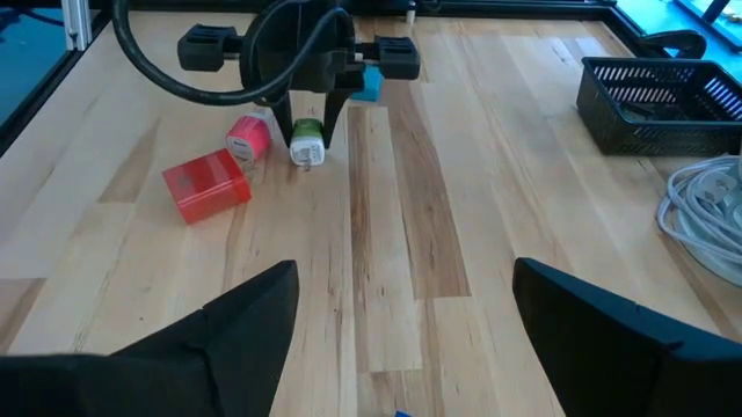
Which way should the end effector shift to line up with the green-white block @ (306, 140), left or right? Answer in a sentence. It's left for the green-white block @ (306, 140).
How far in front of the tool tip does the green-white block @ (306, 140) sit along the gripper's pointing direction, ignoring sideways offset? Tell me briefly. 9.3 inches forward.
